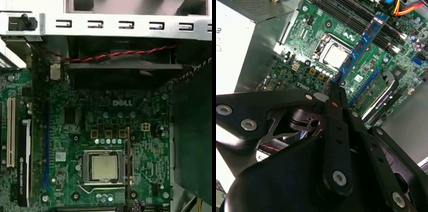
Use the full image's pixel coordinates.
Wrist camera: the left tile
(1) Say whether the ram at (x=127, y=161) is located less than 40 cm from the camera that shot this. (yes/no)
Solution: Yes.
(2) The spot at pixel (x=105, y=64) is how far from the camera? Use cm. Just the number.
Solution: 18.9
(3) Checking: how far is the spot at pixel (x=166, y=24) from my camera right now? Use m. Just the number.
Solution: 0.180
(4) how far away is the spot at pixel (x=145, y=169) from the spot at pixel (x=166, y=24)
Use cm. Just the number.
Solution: 20.3
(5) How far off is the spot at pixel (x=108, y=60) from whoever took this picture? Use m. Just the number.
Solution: 0.189
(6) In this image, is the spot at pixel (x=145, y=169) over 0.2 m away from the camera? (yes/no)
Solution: Yes.
